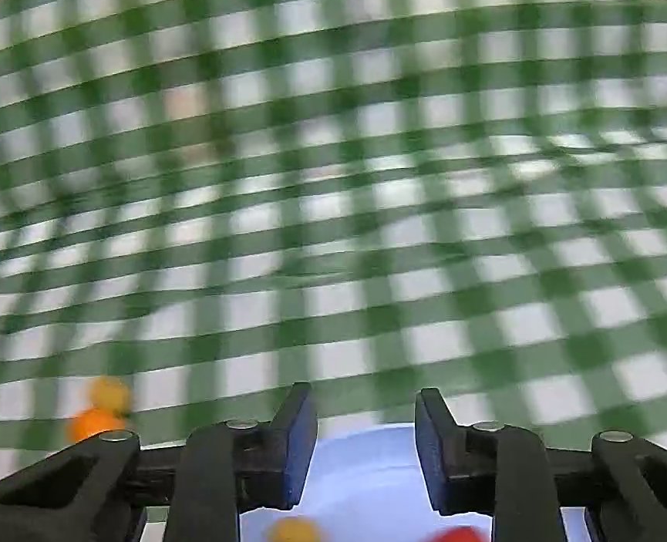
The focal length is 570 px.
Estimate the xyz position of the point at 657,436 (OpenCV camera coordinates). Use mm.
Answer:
(184, 96, 283)

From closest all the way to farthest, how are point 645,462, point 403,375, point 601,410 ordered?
point 645,462
point 601,410
point 403,375

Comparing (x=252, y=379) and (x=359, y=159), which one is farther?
(x=359, y=159)

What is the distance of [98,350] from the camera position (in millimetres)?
407

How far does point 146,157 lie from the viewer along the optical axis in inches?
21.92

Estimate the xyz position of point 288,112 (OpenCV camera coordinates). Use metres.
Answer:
(-0.045, -0.154, 0.545)

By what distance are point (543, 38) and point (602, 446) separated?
52.4 cm

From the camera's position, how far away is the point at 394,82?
1.756 ft

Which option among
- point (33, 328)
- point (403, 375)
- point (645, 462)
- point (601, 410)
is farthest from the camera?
point (33, 328)

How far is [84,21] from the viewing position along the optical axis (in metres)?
0.483

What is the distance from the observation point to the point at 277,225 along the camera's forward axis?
1.623 ft

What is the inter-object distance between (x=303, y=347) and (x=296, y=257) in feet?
0.319

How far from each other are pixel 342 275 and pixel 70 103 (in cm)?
33.6

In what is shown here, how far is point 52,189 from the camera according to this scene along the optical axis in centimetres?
56.1

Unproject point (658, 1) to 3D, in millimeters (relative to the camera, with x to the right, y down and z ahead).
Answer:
(336, -283, 484)

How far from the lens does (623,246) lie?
0.407 meters

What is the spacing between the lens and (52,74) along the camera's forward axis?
1.660 ft

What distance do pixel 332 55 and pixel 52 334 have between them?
35.4 centimetres

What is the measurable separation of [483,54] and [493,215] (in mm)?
180

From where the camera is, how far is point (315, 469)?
290 millimetres

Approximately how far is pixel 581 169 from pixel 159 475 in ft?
1.552

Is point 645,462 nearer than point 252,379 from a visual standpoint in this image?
Yes

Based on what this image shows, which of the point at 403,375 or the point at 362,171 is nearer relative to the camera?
the point at 403,375
